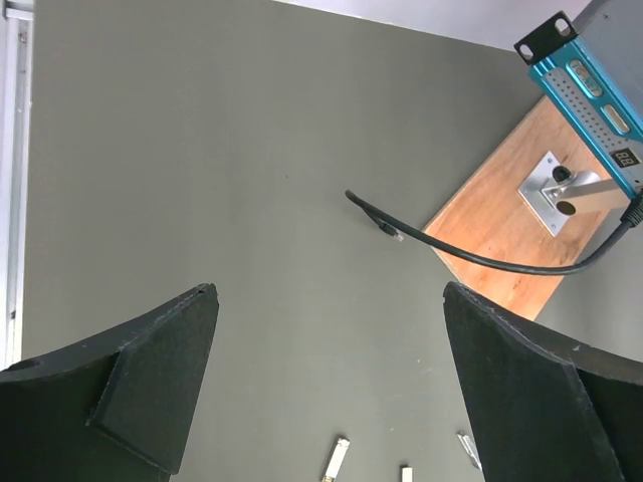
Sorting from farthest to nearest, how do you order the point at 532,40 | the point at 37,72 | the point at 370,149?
1. the point at 370,149
2. the point at 37,72
3. the point at 532,40

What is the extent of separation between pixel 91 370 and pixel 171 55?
478 millimetres

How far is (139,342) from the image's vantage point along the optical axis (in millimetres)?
89

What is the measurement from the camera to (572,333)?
2.042 ft

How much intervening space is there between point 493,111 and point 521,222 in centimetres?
17.9

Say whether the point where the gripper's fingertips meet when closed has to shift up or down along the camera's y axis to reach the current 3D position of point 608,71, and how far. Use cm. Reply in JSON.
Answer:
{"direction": "up", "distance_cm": 13.3}

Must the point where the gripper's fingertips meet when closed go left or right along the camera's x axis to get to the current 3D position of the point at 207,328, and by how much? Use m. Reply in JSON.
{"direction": "left", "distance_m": 0.043}

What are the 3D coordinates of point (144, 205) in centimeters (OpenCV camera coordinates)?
(-20.3, -4.0, 43.4)

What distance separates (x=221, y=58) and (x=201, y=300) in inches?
17.14

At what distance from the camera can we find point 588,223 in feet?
2.11

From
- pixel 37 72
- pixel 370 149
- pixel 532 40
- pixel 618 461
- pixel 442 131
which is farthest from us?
pixel 442 131

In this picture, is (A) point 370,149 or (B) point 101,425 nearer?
(B) point 101,425

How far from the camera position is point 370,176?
0.53m

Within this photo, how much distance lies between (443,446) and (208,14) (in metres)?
0.64

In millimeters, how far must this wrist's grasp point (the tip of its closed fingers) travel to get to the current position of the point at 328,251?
350

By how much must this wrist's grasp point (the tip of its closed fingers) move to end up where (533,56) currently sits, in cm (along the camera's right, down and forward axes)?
(15.1, -15.5, 13.6)

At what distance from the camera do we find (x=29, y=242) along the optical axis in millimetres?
395

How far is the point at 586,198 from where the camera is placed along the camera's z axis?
0.52 metres

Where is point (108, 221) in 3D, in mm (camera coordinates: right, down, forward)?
(-236, -22, 421)

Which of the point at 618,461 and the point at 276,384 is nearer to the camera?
the point at 618,461

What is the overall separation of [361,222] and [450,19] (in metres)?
0.33

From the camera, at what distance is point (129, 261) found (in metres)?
0.42

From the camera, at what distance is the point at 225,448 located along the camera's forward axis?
1.432 ft

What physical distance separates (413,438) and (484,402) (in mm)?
463

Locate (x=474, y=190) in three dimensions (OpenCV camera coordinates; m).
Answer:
(0.217, -0.075, 0.573)

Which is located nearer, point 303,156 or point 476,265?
point 303,156

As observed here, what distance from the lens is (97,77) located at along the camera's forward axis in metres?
0.43
